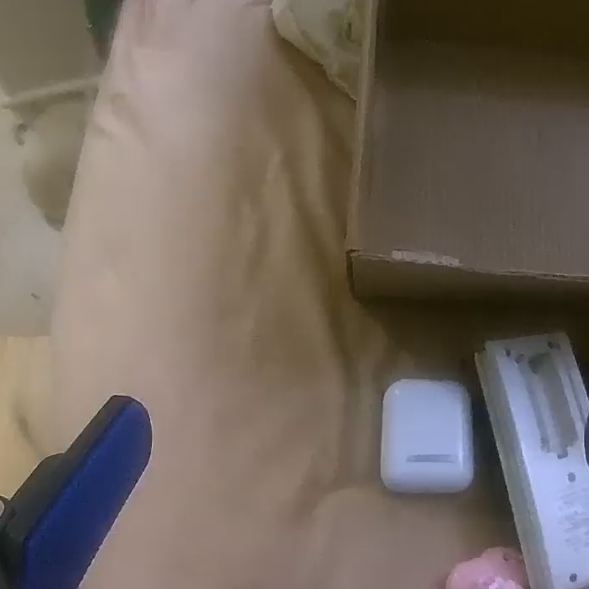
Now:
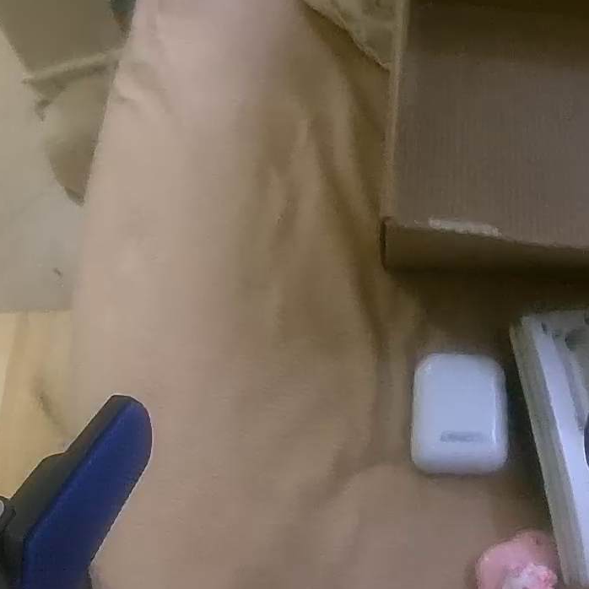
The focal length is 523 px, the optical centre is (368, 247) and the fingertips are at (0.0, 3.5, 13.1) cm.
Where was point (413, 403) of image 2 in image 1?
[382, 427]
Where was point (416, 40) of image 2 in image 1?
[384, 76]
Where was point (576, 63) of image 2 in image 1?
[542, 95]
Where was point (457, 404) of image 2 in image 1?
[425, 427]
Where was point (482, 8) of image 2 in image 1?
[449, 42]
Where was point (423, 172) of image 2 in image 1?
[388, 205]
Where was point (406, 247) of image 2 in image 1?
[372, 278]
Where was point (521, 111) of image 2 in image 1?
[486, 144]
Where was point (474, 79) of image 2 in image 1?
[441, 113]
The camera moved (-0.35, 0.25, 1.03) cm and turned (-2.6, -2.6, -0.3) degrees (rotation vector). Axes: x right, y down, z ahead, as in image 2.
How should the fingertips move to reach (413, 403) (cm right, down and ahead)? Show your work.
In image 1: (382, 427)
Lens distortion: small
Corrected for the turn = (382, 427) rotated by (2.6, 2.6, 0.3) degrees = (405, 401)
Disparity in x = 405 - 413 = -8 px, too small to triangulate
Estimated depth ~ 22.4 cm
Right of the camera ~ 2.0 cm
Down from the camera ~ 6.9 cm
From the fingertips = (right, down, depth) - fingertips = (2.0, 6.9, 22.4) - (0.0, 3.5, 13.1) = (2.0, 3.4, 9.3) cm
Would the fingertips close on that exact spot? no
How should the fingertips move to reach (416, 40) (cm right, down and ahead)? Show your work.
In image 1: (384, 76)
Lens distortion: too large to triangulate
Estimated depth ~ 30.4 cm
Right of the camera ~ 3.0 cm
Down from the camera ~ -12.7 cm
From the fingertips = (right, down, depth) - fingertips = (3.0, -12.7, 30.4) - (0.0, 3.5, 13.1) = (3.0, -16.2, 17.3) cm
Would the fingertips close on that exact spot? no
